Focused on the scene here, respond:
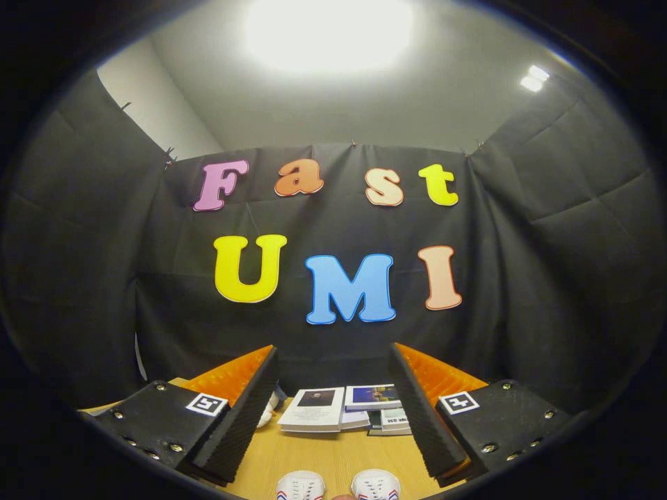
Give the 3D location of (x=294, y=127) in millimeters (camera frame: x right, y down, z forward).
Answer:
(-417, -1529, 2118)

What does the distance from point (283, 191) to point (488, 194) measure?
3.246 feet

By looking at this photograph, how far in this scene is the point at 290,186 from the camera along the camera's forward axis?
3.316 feet

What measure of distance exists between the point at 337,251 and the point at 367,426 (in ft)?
2.371

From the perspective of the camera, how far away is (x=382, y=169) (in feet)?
3.429

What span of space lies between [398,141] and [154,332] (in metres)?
2.830

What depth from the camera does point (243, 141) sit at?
89.62 inches

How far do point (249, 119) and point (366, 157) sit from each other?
177.8cm

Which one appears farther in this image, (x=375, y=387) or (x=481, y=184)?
(x=481, y=184)

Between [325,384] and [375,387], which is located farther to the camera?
[325,384]

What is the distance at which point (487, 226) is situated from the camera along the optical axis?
85.2 centimetres

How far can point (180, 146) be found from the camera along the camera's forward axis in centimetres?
158.2

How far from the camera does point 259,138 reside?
2.255 m

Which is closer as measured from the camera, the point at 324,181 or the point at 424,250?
the point at 424,250

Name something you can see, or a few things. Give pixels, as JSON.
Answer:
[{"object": "wooden table", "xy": [328, 455]}, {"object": "ceiling light", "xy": [328, 31]}]

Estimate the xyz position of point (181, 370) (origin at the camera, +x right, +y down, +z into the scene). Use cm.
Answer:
(-71.1, 63.1, 73.7)

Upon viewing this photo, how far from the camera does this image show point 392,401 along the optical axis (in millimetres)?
492

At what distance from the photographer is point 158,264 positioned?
0.872 metres
